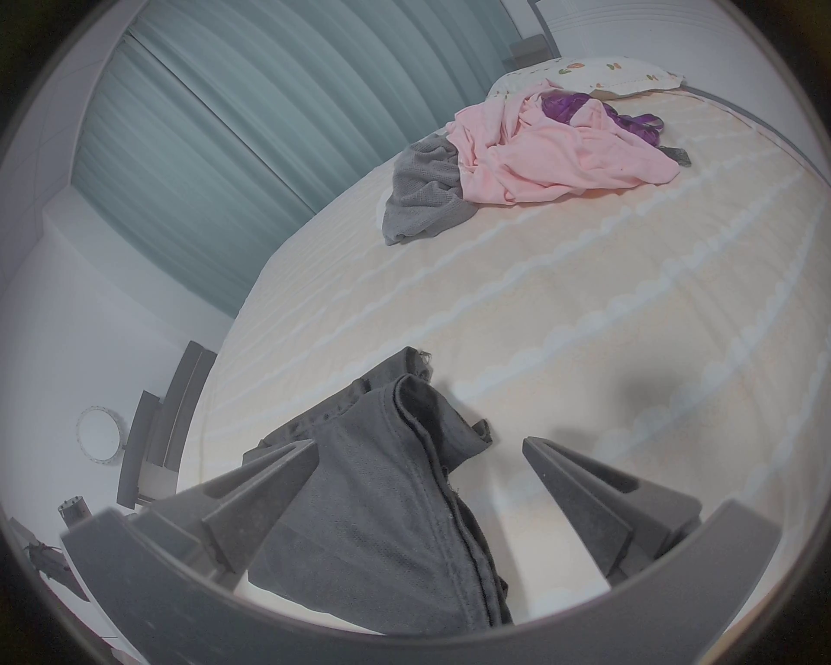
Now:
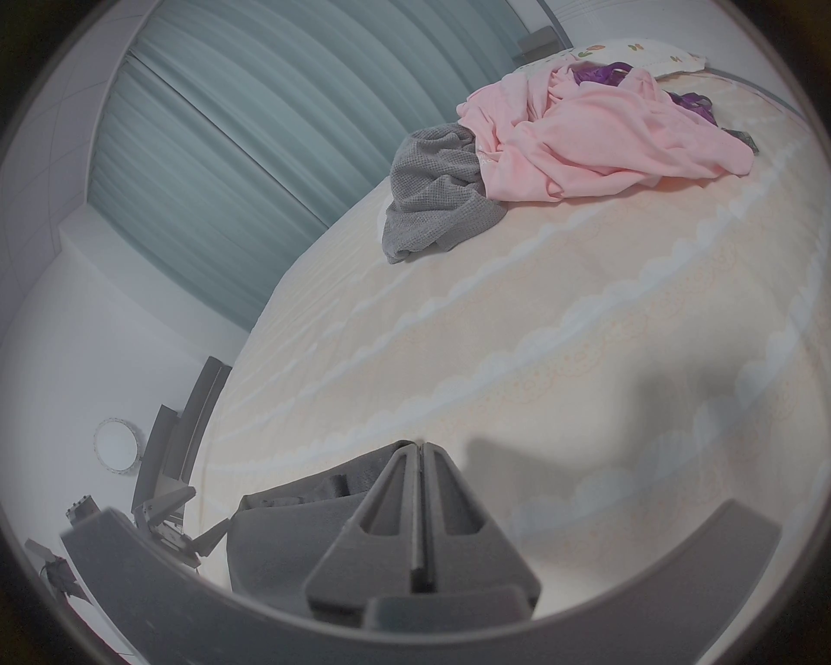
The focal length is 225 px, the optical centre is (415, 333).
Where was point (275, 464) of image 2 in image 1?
[293, 402]
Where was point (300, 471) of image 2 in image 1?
[320, 398]
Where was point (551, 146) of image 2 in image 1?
[509, 166]
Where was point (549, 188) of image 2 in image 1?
[506, 196]
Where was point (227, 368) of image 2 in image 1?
[209, 352]
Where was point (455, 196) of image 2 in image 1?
[441, 197]
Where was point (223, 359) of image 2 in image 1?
[205, 344]
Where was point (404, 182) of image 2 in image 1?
[403, 183]
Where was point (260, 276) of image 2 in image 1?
[245, 260]
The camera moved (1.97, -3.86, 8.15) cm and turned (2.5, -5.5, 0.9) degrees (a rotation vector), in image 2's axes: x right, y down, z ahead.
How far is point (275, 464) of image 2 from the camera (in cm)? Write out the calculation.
In image 1: (293, 402)
Lens distortion: too large to triangulate
Depth ≈ 20.6 cm
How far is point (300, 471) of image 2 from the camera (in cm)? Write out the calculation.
In image 1: (320, 398)
Lens distortion: too large to triangulate
Depth ≈ 17.5 cm
